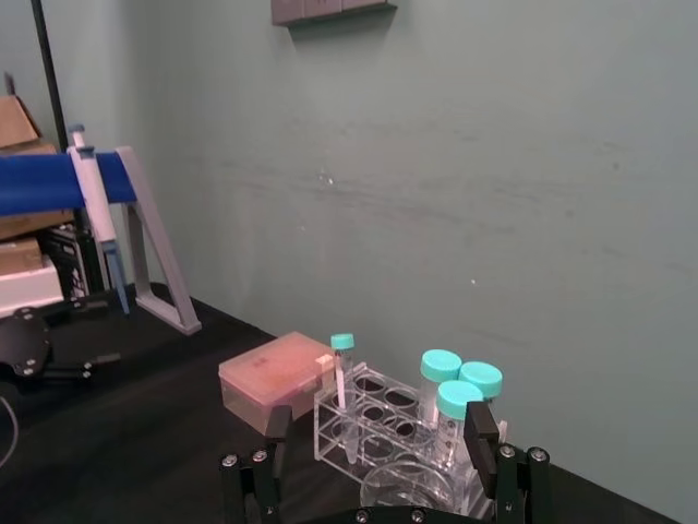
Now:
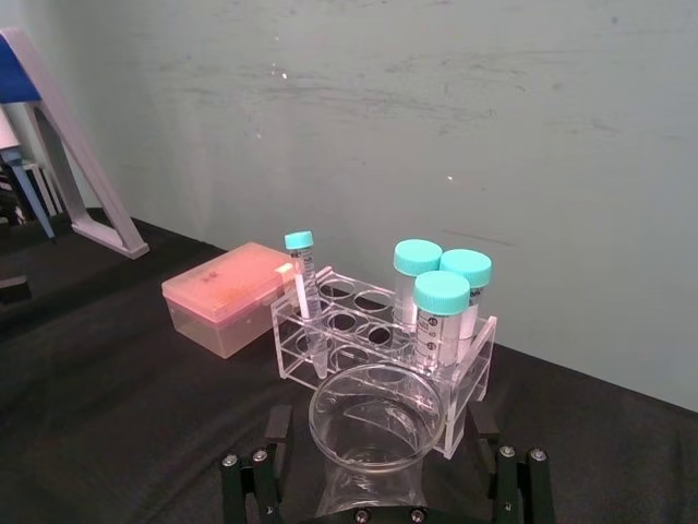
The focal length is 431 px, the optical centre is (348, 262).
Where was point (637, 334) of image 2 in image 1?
[654, 446]
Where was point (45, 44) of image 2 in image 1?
[127, 136]
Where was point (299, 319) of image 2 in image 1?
[336, 408]
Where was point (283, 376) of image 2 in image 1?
[317, 457]
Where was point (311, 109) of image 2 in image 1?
[352, 211]
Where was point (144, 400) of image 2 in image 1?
[196, 469]
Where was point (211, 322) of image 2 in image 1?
[259, 404]
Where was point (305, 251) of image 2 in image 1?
[347, 352]
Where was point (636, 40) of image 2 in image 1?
[635, 183]
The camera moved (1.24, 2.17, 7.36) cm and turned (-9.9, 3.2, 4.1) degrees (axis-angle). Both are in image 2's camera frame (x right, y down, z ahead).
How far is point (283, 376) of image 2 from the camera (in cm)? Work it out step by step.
Match in image 1: (317, 457)
Lens distortion: small
Without the rotation = (317, 457) rotated by (9.9, -3.2, -4.1) degrees = (306, 376)
Parallax in x = 306 − 283 = 23 px
Pixels from centre = 306 − 348 = -42 px
Depth = (focal length × move right − pixels from centre × move ahead) ÷ parallax = (431 × 1.24 − (-42) × 7.36) ÷ 23 = (534.44 − (-309.12)) ÷ 23 = 843.56 ÷ 23 = 36.7 cm
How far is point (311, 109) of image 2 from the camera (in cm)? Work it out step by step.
Match in image 1: (352, 211)
Lens distortion: small
Without the rotation = (352, 211) rotated by (9.9, -3.2, -4.1) degrees = (321, 134)
Parallax in y = 134 − 109 = 25 px
Pixels from centre = 134 − 262 = -128 px
Depth = (focal length × move down − pixels from centre × move ahead) ÷ parallax = (431 × 2.17 − (-128) × 7.36) ÷ 25 = (935.27 − (-942.08)) ÷ 25 = 1877.35 ÷ 25 = 75.1 cm
